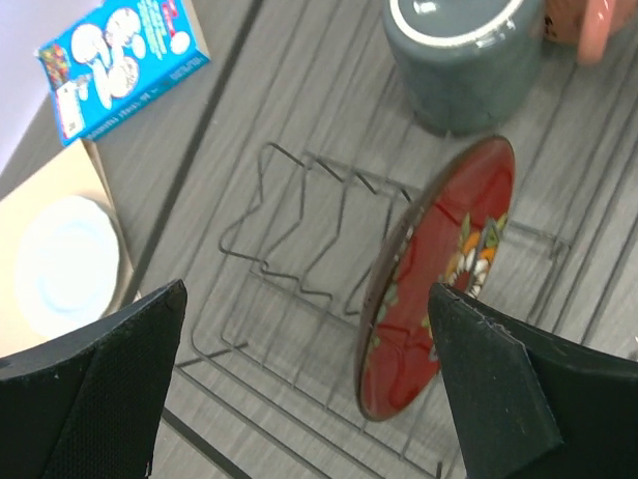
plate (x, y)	(416, 281)
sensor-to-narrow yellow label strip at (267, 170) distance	not in frame
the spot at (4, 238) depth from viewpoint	47.1 centimeters
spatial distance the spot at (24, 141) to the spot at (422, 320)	55.2 centimeters
